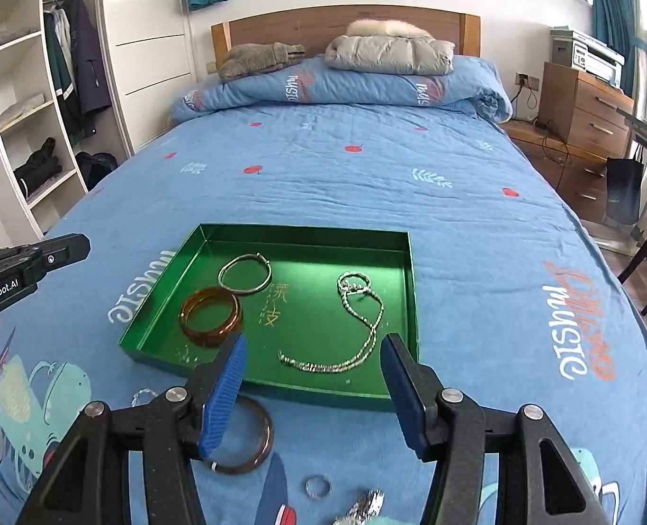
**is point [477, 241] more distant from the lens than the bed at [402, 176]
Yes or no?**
no

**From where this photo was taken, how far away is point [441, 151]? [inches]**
27.1

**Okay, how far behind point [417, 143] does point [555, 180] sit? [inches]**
16.9

